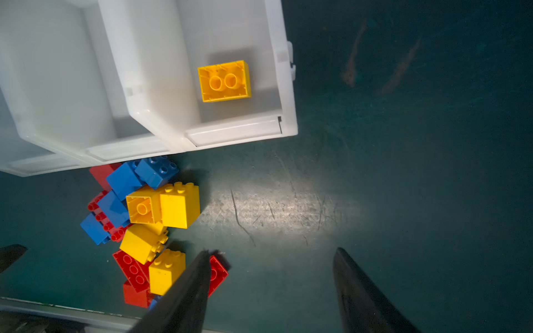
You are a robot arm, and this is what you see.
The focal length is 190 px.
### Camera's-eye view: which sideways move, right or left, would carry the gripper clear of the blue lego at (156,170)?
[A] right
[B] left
[A] right

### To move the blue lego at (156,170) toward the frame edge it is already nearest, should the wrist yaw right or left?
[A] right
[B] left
[A] right

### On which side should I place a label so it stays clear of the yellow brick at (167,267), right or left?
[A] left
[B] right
[B] right

